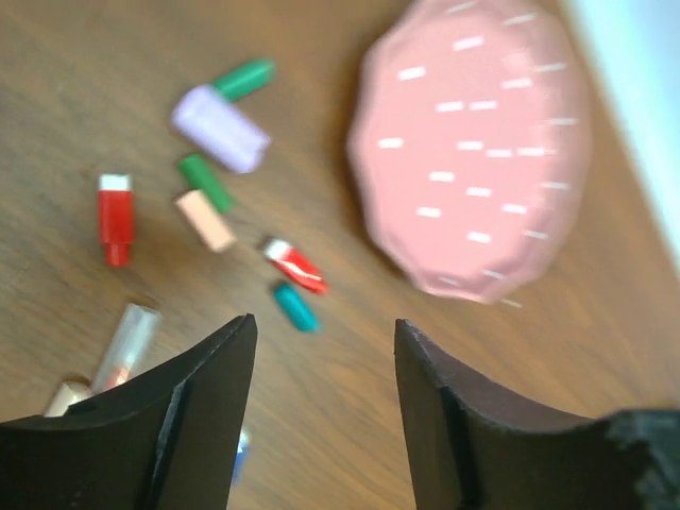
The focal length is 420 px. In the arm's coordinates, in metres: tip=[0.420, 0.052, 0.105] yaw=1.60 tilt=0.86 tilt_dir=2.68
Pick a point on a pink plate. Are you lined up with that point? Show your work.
Pink plate: pixel (471, 133)
Going straight down, the gripper lands at: (249, 287)
Gap right in the picture: about 0.148 m
Gap up in the picture: about 0.095 m
Picture right, in the arm's axes = (cos(yaw), sin(yaw)) = (cos(1.60), sin(1.60)) = (-0.029, 1.000)
Picture up, in the arm's axes = (-sin(yaw), cos(yaw)) = (-1.000, -0.029)
Move = gap right * picture right + gap up * picture up = 0.148 * (-0.029, 1.000) + 0.095 * (-1.000, -0.029) = (-0.099, 0.145) m
Goal = tip + move = (0.420, 0.052) + (-0.099, 0.145) = (0.321, 0.197) m
Distance to move = sqrt((-0.099)^2 + 0.145^2) = 0.176 m
Lined up (within 0.02 m)? 0.176 >= 0.02, so no
